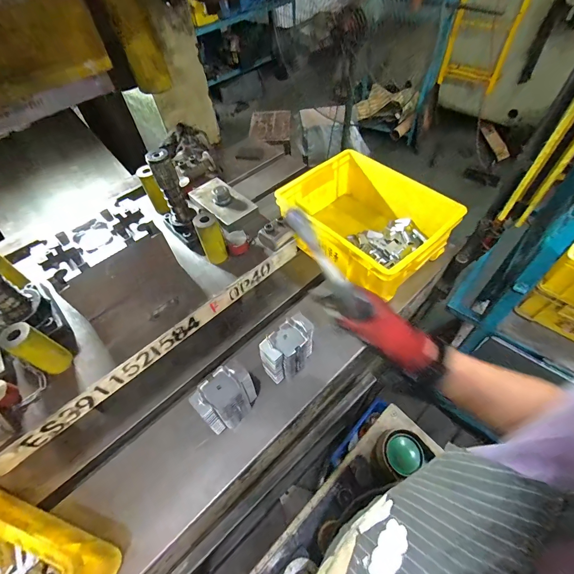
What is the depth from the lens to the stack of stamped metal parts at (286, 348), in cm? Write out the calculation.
Edges: (264, 370), (313, 326)
Actual size parallel to the image plane ~ 11.5 cm
Size in pixels = sqrt((313 - 264)**2 + (370 - 326)**2) = 66 px
Focal length ~ 310 px
Distance = focal length * actual size / size in pixels = 310 * 11.5 / 66 = 54.0 cm
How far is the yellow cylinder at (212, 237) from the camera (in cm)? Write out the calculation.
Edges: (200, 211), (221, 264)
Actual size parallel to the image plane ~ 10.4 cm
Size in pixels = sqrt((221 - 200)**2 + (264 - 211)**2) = 57 px
Distance = focal length * actual size / size in pixels = 310 * 10.4 / 57 = 56.6 cm
